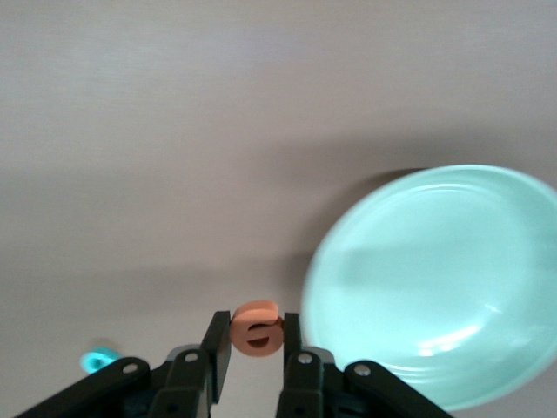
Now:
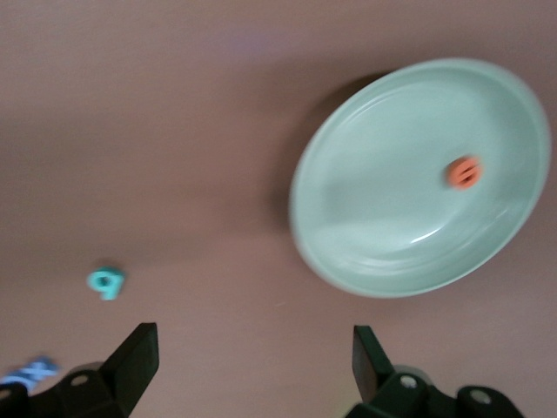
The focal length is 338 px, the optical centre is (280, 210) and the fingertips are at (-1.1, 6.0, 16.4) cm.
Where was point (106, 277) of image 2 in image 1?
[101, 360]
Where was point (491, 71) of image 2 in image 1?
[524, 177]
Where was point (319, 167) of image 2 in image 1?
[345, 242]
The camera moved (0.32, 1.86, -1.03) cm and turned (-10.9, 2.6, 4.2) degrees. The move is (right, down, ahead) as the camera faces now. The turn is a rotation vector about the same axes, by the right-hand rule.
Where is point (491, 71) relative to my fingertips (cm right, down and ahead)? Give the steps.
In image 1: (524, 177)
Lens distortion: small
With the camera's turn undone = (524, 177) rotated by (10.9, -2.6, -4.2) degrees = (506, 94)
Shift in y = 94 − 71 = 23 px
Pixels from centre = 94 − 210 = -116 px
Depth = (focal length × move down − pixels from centre × move ahead) / shift = (338 × 1.86 − (-116) × (-1.03)) / 23 = (628.68 − 119.48) / 23 = 509.2 / 23 = 22.1 cm
Right of the camera ≈ 13.9 cm
Down from the camera ≈ -9.2 cm
Offset = (right, down, depth) − fingertips = (13.9, -9.2, 22.1) − (-1.1, 6.0, 16.4) = (15.0, -15.2, 5.7) cm
Between the fingers? no
